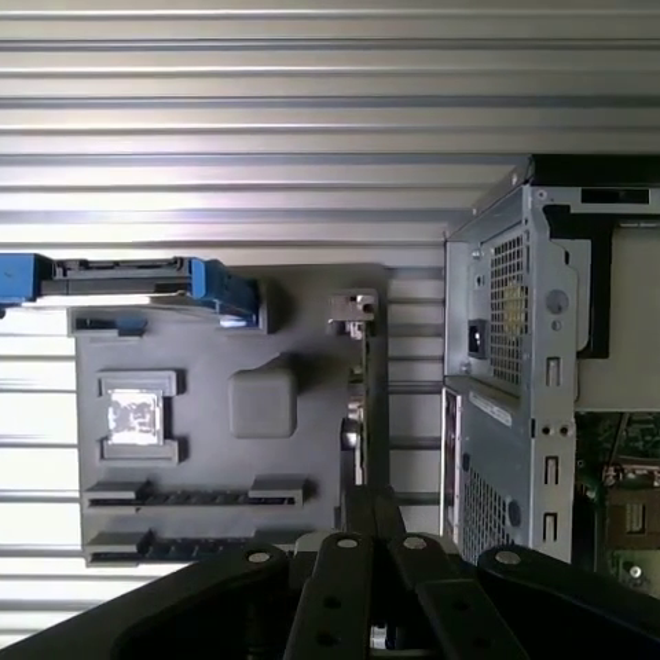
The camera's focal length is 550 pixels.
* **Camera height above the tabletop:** 37.6 cm
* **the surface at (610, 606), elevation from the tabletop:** 28.5 cm
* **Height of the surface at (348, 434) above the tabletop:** 7.1 cm
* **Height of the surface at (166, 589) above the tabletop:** 28.3 cm
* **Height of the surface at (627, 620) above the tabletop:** 28.9 cm
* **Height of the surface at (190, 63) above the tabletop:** 0.0 cm
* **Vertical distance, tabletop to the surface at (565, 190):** 16.3 cm
